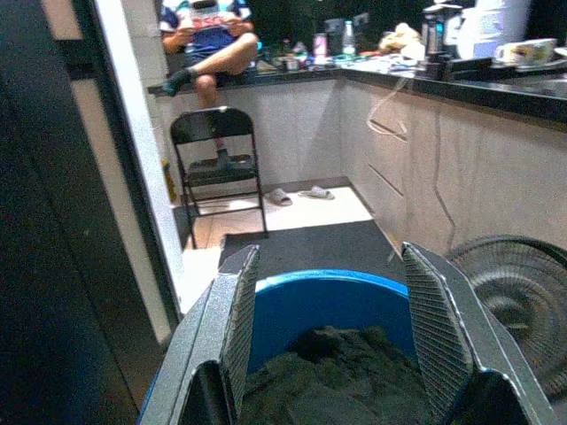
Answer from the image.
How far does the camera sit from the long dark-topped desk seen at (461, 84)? 97.7 cm
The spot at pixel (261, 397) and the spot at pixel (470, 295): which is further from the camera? the spot at pixel (261, 397)
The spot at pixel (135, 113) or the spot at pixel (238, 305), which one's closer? the spot at pixel (238, 305)
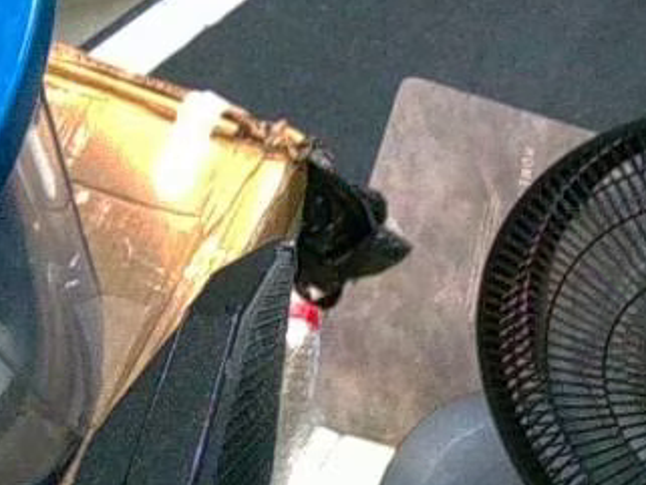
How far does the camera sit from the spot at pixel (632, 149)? 41.1 cm
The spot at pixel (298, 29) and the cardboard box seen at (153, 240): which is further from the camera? the spot at pixel (298, 29)
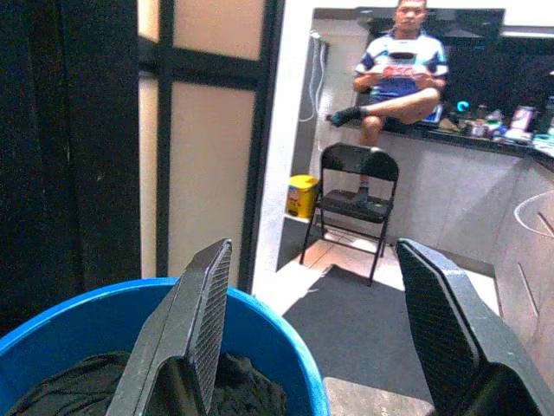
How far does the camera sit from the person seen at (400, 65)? 182.8 cm
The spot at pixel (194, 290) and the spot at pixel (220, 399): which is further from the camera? the spot at pixel (220, 399)
